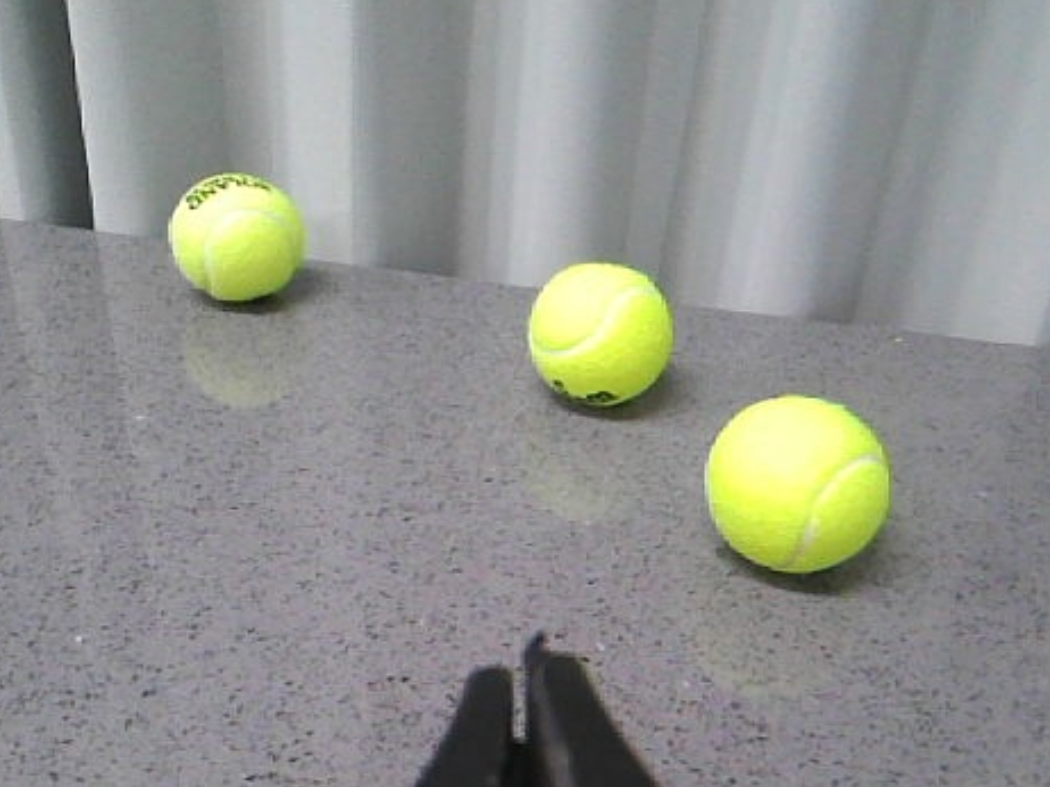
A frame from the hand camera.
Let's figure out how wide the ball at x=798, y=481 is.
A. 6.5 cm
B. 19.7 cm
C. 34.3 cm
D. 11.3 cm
A

